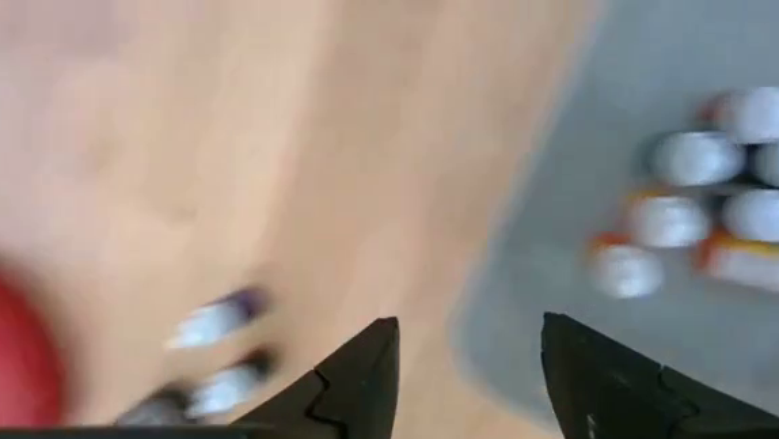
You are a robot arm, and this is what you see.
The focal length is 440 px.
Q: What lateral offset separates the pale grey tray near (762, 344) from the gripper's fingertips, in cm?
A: 13.3 centimetres right.
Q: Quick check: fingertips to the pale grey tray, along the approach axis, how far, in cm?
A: About 6.4 centimetres.
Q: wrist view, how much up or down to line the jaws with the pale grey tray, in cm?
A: 4.6 centimetres down.
